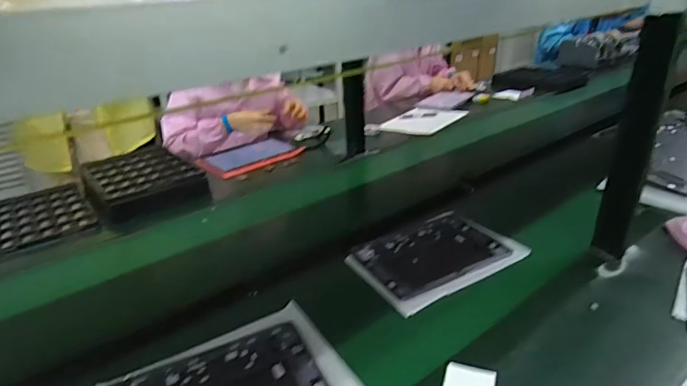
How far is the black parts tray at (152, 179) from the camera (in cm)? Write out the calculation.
Edges: (88, 199), (199, 168)
Real size ≈ 29.1 cm
Size in the image = √((199 − 88)² + (199 − 168)²) = 115 px
Focal length ≈ 450 px
Depth = focal length × real size ÷ size in the image = 450 × 29.1 ÷ 115 = 113.9 cm
